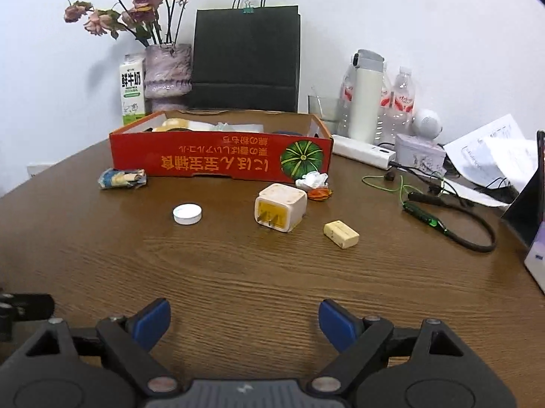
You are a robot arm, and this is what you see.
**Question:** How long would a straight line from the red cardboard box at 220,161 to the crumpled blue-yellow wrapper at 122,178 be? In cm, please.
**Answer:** 13.8

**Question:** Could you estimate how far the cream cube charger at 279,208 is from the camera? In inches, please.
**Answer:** 10.3

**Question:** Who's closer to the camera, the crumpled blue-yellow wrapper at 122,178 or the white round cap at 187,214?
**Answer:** white round cap

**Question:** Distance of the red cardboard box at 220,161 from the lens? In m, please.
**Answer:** 0.371

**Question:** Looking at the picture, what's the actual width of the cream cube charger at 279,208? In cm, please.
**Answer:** 5.2

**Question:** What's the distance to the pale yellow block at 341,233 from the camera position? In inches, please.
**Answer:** 10.0

